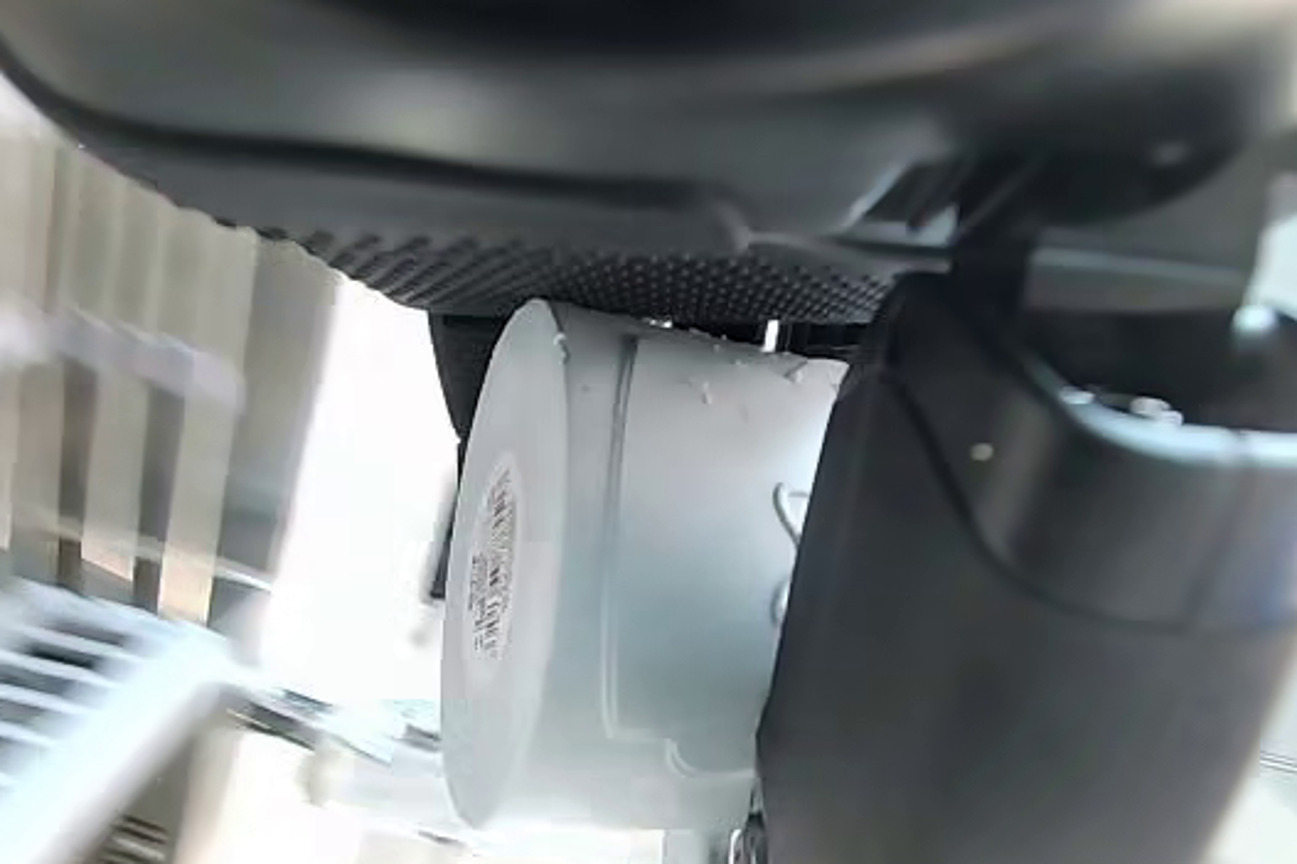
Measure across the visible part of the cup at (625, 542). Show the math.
Actual span ≈ 5.1 cm
Opposite edges: (562, 824), (673, 331)
Span in the image = √((673 - 562)² + (824 - 331)²) = 505 px
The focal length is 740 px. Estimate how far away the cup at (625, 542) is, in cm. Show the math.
Distance from the camera = focal length × actual span / span in the image = 740 × 5.1 / 505 = 7.5 cm
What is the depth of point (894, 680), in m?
0.06
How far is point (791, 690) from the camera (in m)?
0.07
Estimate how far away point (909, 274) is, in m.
0.05
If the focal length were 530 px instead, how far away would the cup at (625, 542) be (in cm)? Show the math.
Distance from the camera = focal length × actual span / span in the image = 530 × 5.1 / 505 = 5.4 cm
